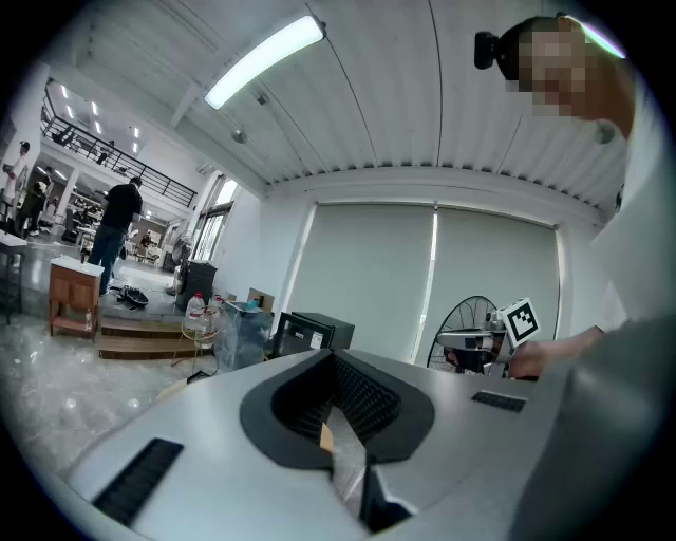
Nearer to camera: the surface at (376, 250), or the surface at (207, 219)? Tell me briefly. The surface at (376, 250) sits closer.
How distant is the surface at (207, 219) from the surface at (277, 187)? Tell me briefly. Around 13.8 ft.
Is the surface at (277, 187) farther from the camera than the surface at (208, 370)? yes
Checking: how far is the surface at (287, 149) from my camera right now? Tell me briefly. It's about 5.9 ft away.
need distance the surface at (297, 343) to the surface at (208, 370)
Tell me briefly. That's roughly 4.9 ft.
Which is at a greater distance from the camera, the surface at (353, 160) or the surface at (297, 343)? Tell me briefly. It would be the surface at (353, 160).
